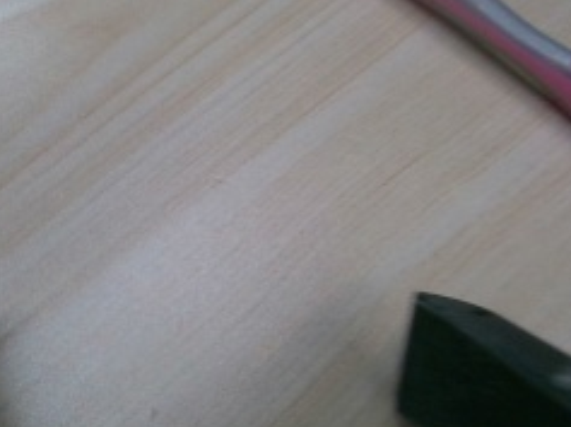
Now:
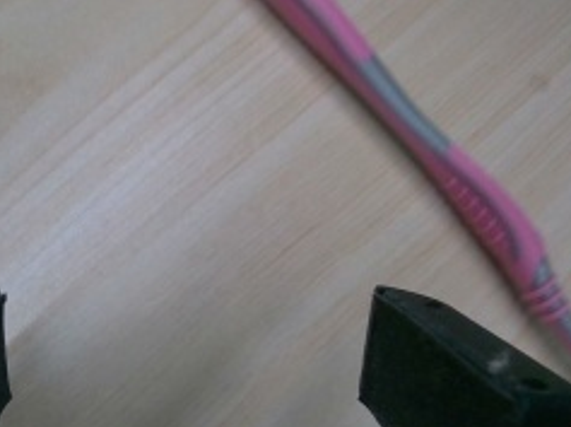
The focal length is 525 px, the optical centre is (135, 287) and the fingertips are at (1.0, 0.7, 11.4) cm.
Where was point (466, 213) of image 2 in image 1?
out of view
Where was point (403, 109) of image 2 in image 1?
[514, 27]
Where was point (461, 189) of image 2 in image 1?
out of view
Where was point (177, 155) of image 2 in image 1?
[261, 88]
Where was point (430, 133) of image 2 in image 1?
[550, 49]
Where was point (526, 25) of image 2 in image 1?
out of view
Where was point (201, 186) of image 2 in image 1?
[289, 117]
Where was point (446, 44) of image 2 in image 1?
out of view
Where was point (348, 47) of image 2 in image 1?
out of view
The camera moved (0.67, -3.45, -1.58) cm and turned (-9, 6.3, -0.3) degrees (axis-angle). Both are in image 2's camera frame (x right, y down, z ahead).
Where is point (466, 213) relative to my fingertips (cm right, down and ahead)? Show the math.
In image 1: out of view, so can't triangulate
Depth by eye: about 14.0 cm
Right of the camera = (x - centre x) * depth / focal length = (466 - 135) * 14.0 / 525 = 8.8 cm
Down from the camera = (y - centre y) * depth / focal length = (213 - 287) * 14.0 / 525 = -2.0 cm
From the fingertips = (right, down, depth) - fingertips = (8.8, -2.0, 14.0) - (1.0, 0.7, 11.4) = (7.8, -2.7, 2.6) cm
Would closing now pinch that exact spot? no
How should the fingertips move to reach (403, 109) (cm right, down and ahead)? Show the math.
In image 1: (514, 27)
Lens distortion: small
With the camera's turn undone = (514, 27) rotated by (9, -6.3, 0.3) degrees = (464, -59)
Shift in y = -59 - 109 = -168 px
Pixels from centre = -59 - 287 = -346 px
Depth = (focal length * move down - pixels from centre * move ahead) / shift = (525 * (-3.45) - (-346) * (-1.58)) / (-168) = (-1811.25 - 546.68) / (-168) = -2357.93 / (-168) = 14.0 cm
Right of the camera = (x - centre x) * depth / focal length = (403 - 135) * 14.0 / 525 = 7.1 cm
Down from the camera = (y - centre y) * depth / focal length = (109 - 287) * 14.0 / 525 = -4.7 cm
From the fingertips = (right, down, depth) - fingertips = (7.1, -4.7, 14.0) - (1.0, 0.7, 11.4) = (6.1, -5.4, 2.6) cm
Would closing now pinch that exact spot? no
